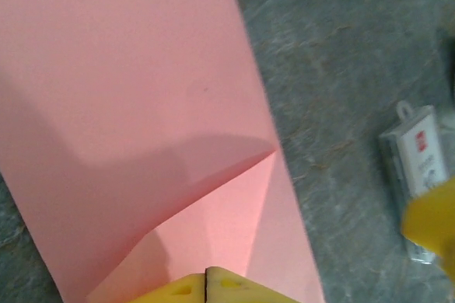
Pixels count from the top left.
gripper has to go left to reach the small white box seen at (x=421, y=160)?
No.

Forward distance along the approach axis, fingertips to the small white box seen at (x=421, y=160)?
Approximately 10.7 centimeters.

